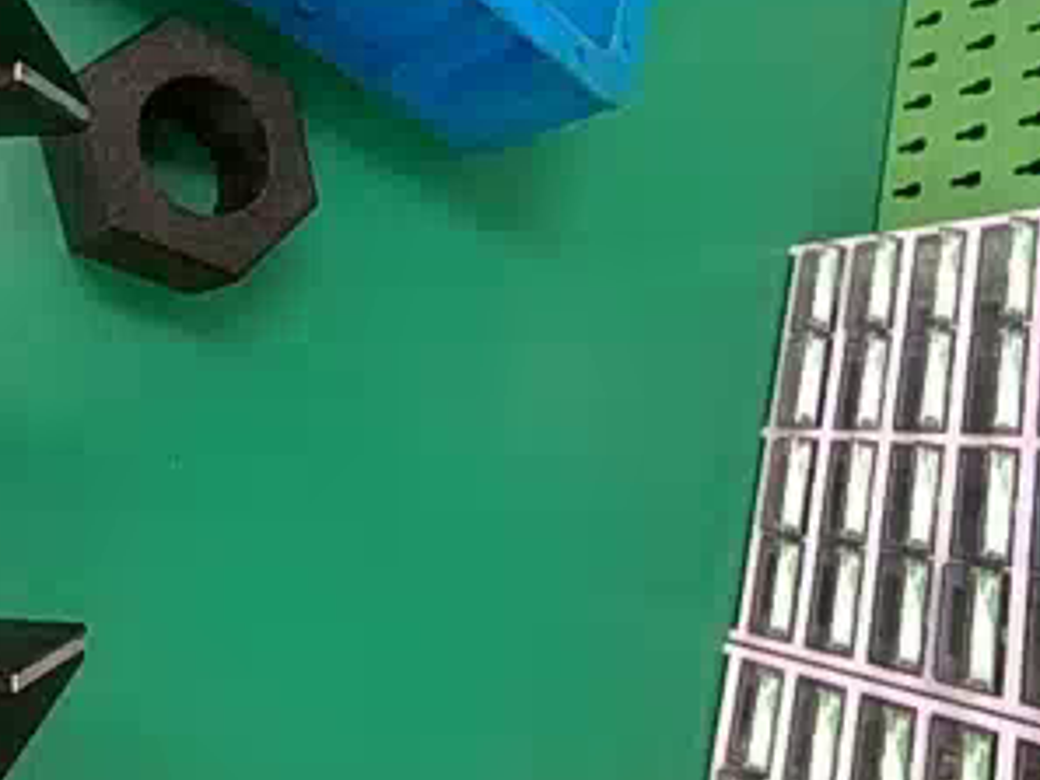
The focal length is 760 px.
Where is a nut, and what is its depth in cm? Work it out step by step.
Position in the image: (173, 75)
Opposite edges: (127, 268), (243, 56)
Span in pixels = √((243 − 127)² + (268 − 56)²) = 242 px
Physical span ≈ 9.0 cm
Depth = focal length × physical span ÷ span in pixels = 760 × 9.0 ÷ 242 = 28.3 cm
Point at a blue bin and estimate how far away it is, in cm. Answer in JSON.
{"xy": [491, 36], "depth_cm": 31.2}
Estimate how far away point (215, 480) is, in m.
0.32
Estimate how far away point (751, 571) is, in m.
0.57
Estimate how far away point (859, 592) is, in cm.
51.3
